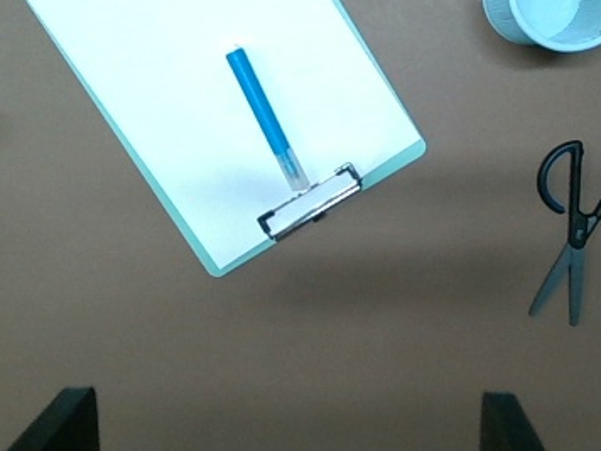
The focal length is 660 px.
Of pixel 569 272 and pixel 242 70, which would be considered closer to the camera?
pixel 242 70

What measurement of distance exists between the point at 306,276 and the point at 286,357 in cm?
7.9

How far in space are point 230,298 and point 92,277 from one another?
0.412 feet

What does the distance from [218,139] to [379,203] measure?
0.487 feet

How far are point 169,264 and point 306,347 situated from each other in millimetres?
143

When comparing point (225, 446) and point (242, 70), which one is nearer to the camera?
point (242, 70)

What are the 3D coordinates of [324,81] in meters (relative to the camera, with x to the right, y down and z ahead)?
(0.021, -0.121, 0.542)

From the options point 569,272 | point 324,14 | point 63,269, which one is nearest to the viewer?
point 324,14

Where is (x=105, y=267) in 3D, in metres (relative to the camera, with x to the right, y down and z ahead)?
(-0.173, 0.037, 0.599)

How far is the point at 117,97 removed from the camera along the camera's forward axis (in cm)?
55.9

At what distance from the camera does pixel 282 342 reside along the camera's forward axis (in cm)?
60.3

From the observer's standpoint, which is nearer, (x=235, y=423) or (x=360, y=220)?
(x=360, y=220)

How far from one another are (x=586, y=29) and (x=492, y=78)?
89 millimetres

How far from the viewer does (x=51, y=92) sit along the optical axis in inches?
22.19

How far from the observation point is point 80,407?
0.478ft

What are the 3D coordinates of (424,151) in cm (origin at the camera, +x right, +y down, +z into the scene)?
(10.6, -6.4, 55.0)

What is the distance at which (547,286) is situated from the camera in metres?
0.57

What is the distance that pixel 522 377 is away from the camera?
0.59m

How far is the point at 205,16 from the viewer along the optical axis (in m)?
0.54

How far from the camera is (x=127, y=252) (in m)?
0.59

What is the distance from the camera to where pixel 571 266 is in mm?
564

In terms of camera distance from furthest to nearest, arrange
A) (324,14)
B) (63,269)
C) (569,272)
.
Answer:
(63,269) → (569,272) → (324,14)

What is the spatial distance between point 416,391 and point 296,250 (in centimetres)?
17.0
